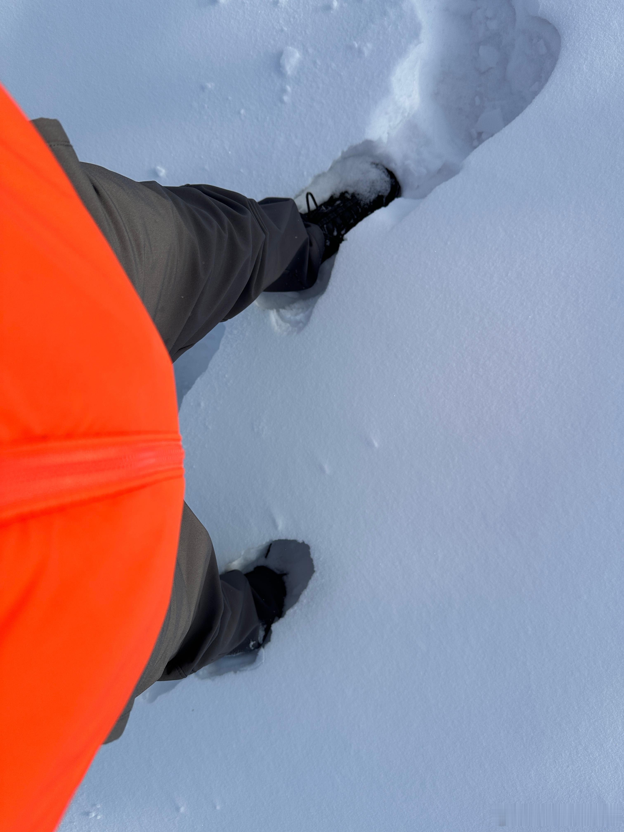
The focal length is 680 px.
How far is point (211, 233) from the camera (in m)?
1.059
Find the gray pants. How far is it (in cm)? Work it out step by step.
Position in the image: (188, 303)
Edge pixels: (188, 188), (203, 662)
Size in pixels = sqrt((203 - 188)**2 + (662 - 188)**2) = 474 px
Real size ~ 75.0 cm
Depth = focal length * real size / size in pixels = 680 * 75.0 / 474 = 107.6 cm
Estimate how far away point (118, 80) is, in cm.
140.4
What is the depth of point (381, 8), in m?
1.343
